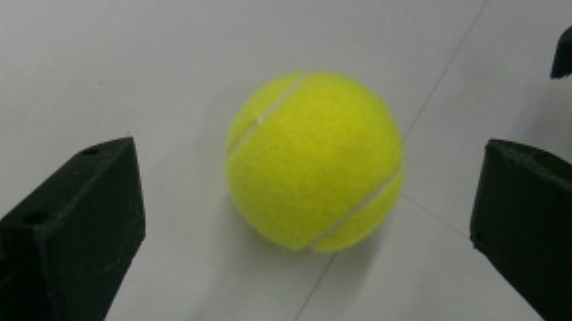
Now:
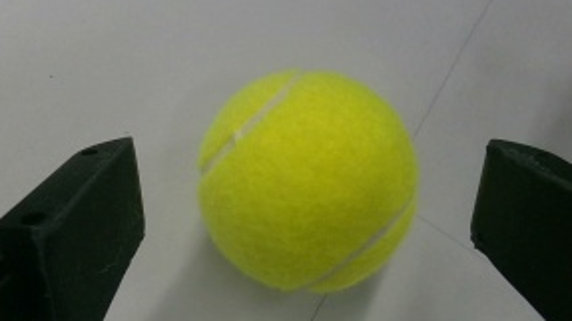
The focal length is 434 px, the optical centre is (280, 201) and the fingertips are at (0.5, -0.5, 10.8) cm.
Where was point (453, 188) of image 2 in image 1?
[441, 177]
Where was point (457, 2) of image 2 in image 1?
[446, 22]
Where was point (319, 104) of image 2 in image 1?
[323, 94]
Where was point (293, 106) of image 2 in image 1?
[303, 96]
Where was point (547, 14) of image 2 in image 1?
[527, 31]
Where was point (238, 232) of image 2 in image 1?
[259, 194]
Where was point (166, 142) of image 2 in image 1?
[194, 136]
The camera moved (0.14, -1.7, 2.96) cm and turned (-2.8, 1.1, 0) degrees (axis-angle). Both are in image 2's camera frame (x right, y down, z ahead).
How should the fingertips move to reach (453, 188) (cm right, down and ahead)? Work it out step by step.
Match in image 1: (441, 177)
Lens distortion: small
Without the rotation = (441, 177) rotated by (2.8, -1.1, 0) degrees = (432, 156)
Shift in y = 156 - 188 = -32 px
Pixels from centre = 156 - 201 = -45 px
Depth = (focal length * move down - pixels from centre * move ahead) / shift = (434 * (-1.7) - (-45) * 2.96) / (-32) = (-737.8 - (-133.2)) / (-32) = -604.6 / (-32) = 18.9 cm
Right of the camera = (x - centre x) * depth / focal length = (453 - 280) * 18.9 / 434 = 7.5 cm
Down from the camera = (y - centre y) * depth / focal length = (188 - 201) * 18.9 / 434 = -0.6 cm
Offset = (right, down, depth) - fingertips = (7.5, -0.6, 18.9) - (0.5, -0.5, 10.8) = (7.0, -0.1, 8.1) cm
Would the fingertips close on that exact spot? no
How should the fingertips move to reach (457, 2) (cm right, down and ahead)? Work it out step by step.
Match in image 1: (446, 22)
Lens distortion: small
Without the rotation = (446, 22) rotated by (2.8, -1.1, 0) degrees = (440, -2)
Shift in x = 440 - 457 = -17 px
Pixels from centre = 440 - 280 = 160 px
Depth = (focal length * move right - pixels from centre * move ahead) / shift = (434 * 0.14 - 160 * 2.96) / (-17) = (60.76 - 473.6) / (-17) = -412.84 / (-17) = 24.3 cm
Right of the camera = (x - centre x) * depth / focal length = (457 - 280) * 24.3 / 434 = 9.9 cm
Down from the camera = (y - centre y) * depth / focal length = (2 - 201) * 24.3 / 434 = -11.1 cm
Offset = (right, down, depth) - fingertips = (9.9, -11.1, 24.3) - (0.5, -0.5, 10.8) = (9.4, -10.6, 13.5) cm
Would the fingertips close on that exact spot? no
